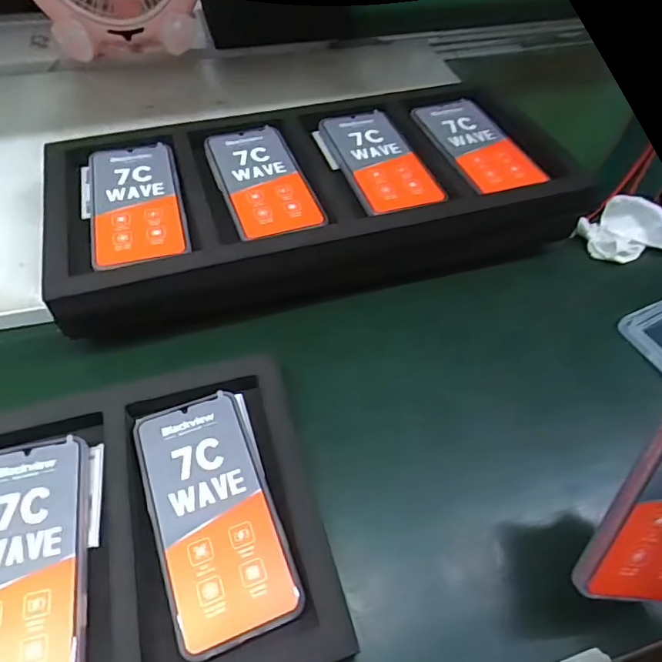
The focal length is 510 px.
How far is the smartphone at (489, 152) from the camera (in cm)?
52.6
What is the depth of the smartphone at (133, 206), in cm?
46.6
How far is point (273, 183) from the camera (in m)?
0.485
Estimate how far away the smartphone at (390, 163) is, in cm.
51.1
